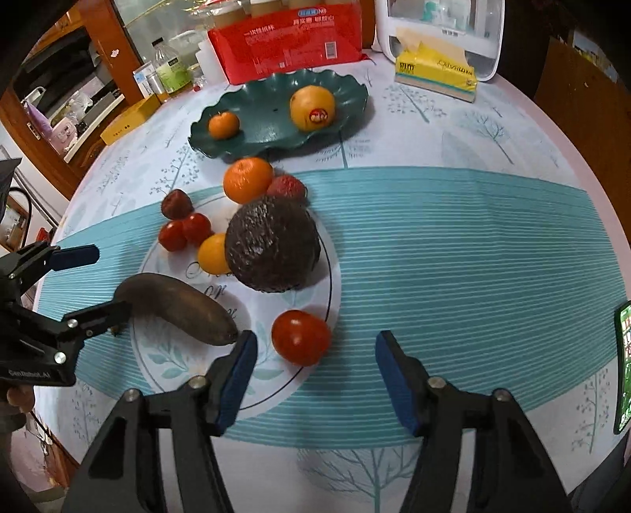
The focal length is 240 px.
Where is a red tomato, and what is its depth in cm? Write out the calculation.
Pixel: (301, 337)
Endpoints: (272, 324), (326, 351)
Size in pixels = sqrt((326 - 272)^2 + (351 - 324)^2) = 60 px
True size: about 3.5 cm
Depth = focal length * true size / size in pixels = 240 * 3.5 / 60 = 14.0 cm
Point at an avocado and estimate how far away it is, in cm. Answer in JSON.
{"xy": [272, 245], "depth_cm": 12.7}
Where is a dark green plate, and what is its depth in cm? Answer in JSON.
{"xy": [268, 118], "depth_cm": 26.3}
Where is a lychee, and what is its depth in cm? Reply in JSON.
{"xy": [286, 186], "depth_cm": 17.6}
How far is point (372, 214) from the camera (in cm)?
18.6
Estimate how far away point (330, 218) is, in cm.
19.0
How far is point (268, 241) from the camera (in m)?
0.127
